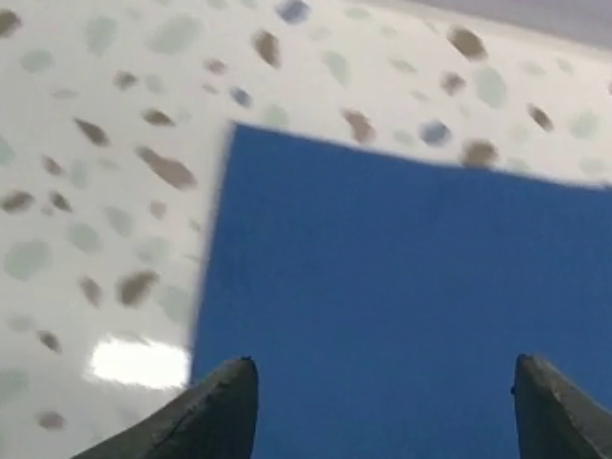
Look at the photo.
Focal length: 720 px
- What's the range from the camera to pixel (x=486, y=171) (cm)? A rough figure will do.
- I'd estimate 37 cm.
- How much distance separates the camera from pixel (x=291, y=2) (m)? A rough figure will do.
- It's 0.39 m away.
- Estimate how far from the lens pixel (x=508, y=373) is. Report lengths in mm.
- It's about 345 mm away.
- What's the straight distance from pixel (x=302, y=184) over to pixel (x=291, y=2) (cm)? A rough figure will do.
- About 10 cm, straight-line.
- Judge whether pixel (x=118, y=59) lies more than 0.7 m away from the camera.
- No.
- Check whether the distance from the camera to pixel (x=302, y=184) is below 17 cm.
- No.
